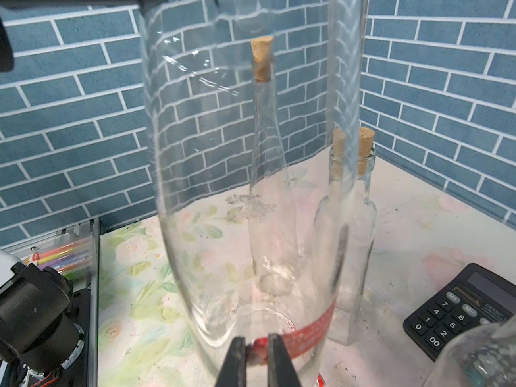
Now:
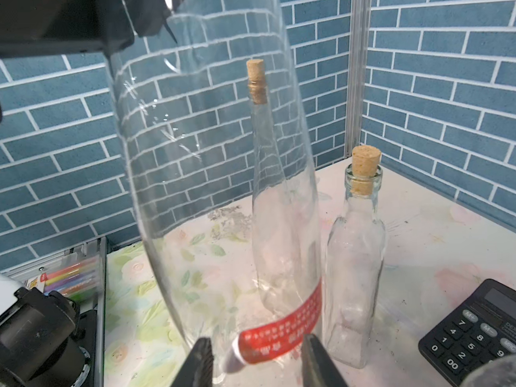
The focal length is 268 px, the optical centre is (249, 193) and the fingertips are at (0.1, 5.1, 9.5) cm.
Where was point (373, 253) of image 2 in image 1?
[364, 234]
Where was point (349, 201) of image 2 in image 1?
[340, 183]
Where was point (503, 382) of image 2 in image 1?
[478, 348]
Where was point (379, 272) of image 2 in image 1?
[368, 252]
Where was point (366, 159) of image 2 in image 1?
[361, 139]
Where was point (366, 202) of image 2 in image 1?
[359, 183]
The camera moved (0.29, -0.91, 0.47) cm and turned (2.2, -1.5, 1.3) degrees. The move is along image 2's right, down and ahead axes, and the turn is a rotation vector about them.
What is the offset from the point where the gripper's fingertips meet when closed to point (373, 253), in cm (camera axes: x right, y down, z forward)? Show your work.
In image 1: (364, 234)
Lens distortion: small, but non-square pixels can throw off triangulation
Depth ≈ 25.6 cm
Right of the camera ≈ 11.8 cm
Down from the camera ≈ 5.3 cm
From the fingertips = (right, down, depth) − fingertips = (11.8, 5.3, 25.6) − (0.1, 5.1, 9.5) = (11.7, 0.2, 16.1) cm
Between the fingers? no
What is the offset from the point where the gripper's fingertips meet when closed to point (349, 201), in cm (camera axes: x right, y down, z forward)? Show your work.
In image 1: (340, 183)
Lens distortion: small, but non-square pixels can throw off triangulation
Depth ≈ 24.8 cm
Right of the camera = (x − centre x) × depth ÷ focal length = (349 − 249) × 24.8 ÷ 268 = 9.3 cm
Down from the camera = (y − centre y) × depth ÷ focal length = (201 − 193) × 24.8 ÷ 268 = 0.7 cm
From the fingertips = (right, down, depth) − fingertips = (9.3, 0.7, 24.8) − (0.1, 5.1, 9.5) = (9.2, -4.4, 15.3) cm
Between the fingers? no
